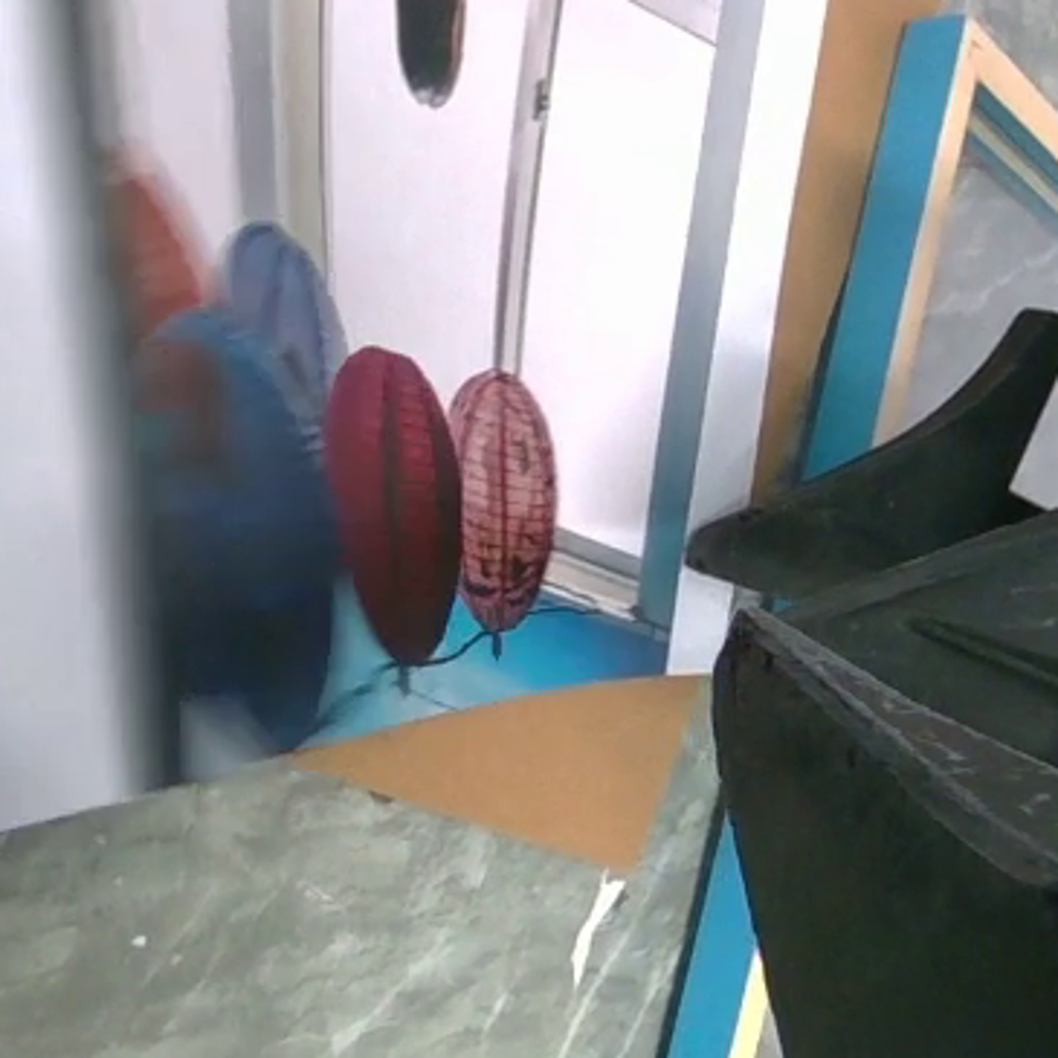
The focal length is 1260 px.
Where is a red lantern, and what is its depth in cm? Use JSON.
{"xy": [497, 413], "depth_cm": 29.7}
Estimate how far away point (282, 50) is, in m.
0.251
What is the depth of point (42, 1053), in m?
0.249
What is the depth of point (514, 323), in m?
0.303
